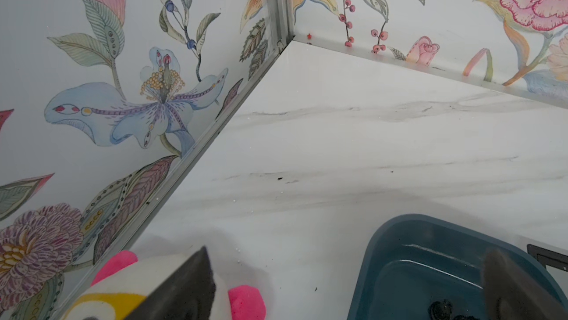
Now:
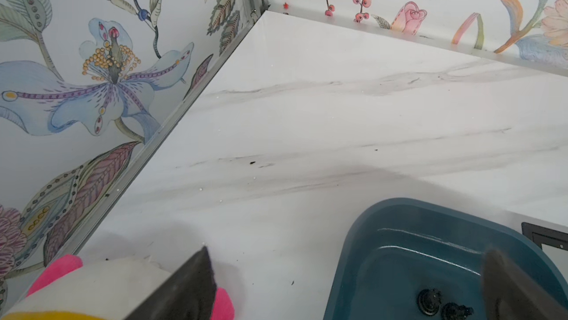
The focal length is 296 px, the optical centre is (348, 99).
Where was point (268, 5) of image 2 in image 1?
[293, 36]
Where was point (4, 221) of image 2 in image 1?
[69, 219]
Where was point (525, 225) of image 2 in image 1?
[530, 247]
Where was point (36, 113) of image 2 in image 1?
[102, 127]
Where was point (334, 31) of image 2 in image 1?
[353, 61]
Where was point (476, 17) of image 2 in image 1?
[485, 52]
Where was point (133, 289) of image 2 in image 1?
hidden
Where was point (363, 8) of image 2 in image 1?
[380, 41]
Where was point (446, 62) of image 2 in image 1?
[457, 92]
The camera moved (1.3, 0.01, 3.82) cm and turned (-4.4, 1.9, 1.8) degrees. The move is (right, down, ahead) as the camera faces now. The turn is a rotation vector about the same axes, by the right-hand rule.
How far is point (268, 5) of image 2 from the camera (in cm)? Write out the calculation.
Match in image 1: (293, 36)
Lens distortion: small, but non-square pixels can throw off triangulation
Estimated depth: about 55.6 cm
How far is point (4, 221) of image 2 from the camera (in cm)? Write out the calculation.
Match in image 1: (69, 219)
Lens distortion: small, but non-square pixels can throw off triangulation
Estimated depth: about 25.7 cm
